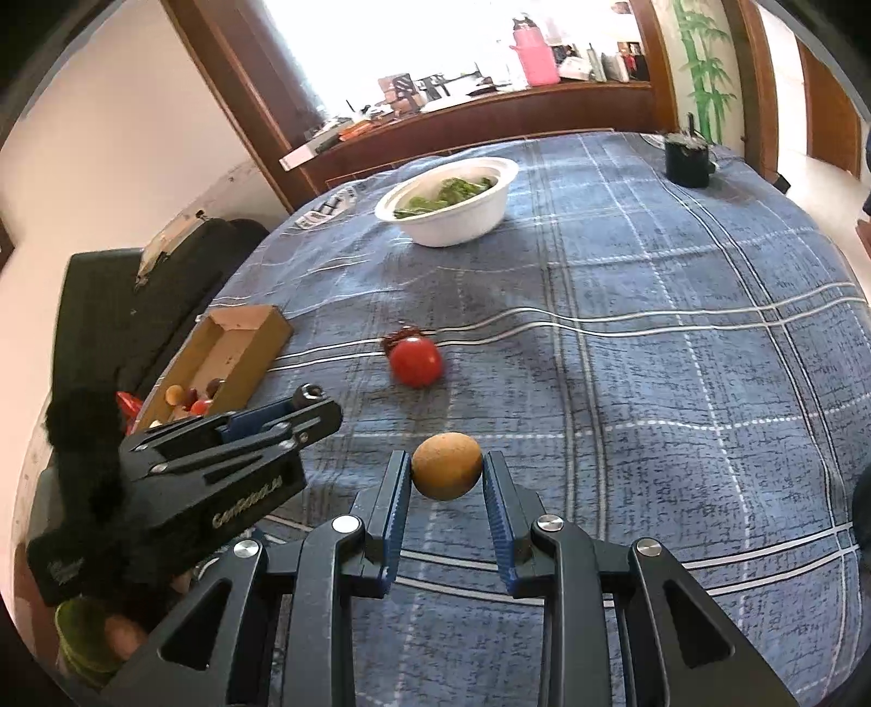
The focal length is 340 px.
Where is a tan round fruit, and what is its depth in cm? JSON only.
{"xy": [446, 465], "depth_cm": 11.3}
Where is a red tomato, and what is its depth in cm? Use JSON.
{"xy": [415, 359], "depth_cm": 20.8}
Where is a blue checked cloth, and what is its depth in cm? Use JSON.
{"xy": [660, 352], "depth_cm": 16.9}
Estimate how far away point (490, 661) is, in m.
0.107
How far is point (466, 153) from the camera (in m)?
0.471
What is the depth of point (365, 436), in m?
0.211
